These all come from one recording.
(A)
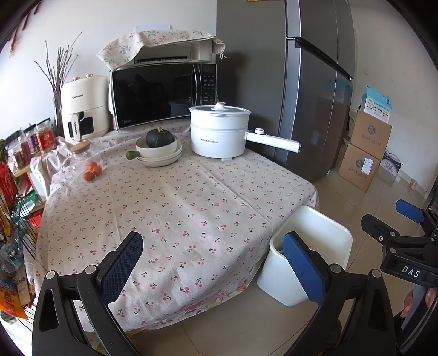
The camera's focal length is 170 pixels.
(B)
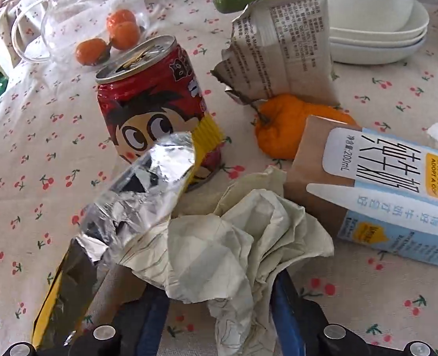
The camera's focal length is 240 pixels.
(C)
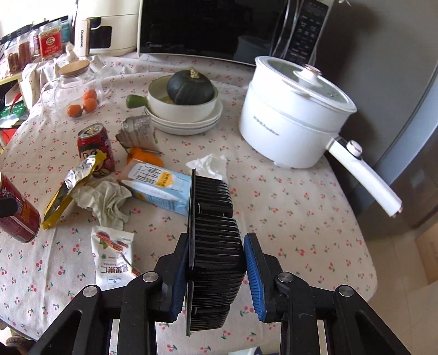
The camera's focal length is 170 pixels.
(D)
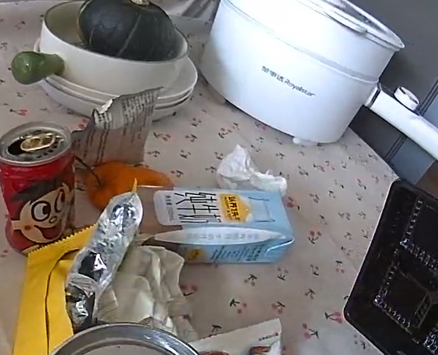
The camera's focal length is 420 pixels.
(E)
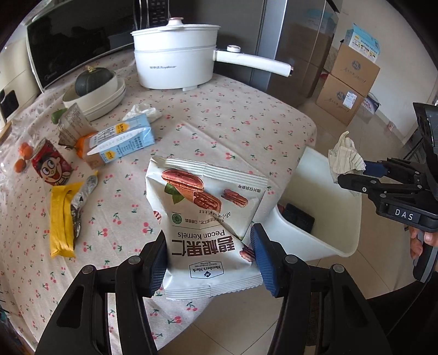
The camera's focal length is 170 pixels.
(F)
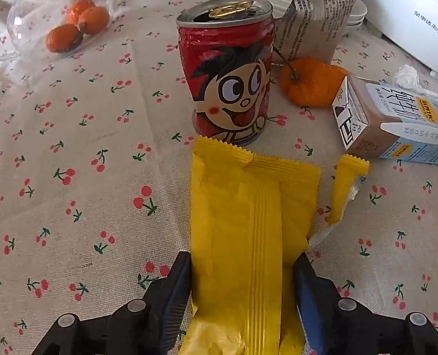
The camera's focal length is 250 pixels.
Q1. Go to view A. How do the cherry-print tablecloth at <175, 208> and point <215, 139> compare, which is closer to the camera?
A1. the cherry-print tablecloth at <175, 208>

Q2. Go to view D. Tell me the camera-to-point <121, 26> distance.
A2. around 37.7 cm

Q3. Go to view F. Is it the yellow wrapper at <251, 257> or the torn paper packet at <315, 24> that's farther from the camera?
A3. the torn paper packet

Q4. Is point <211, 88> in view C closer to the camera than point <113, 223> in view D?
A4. no

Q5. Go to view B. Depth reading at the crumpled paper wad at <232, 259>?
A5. around 8.9 cm

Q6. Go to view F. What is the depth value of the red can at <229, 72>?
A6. around 10.7 cm

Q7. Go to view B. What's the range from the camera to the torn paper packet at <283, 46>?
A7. around 14.0 cm

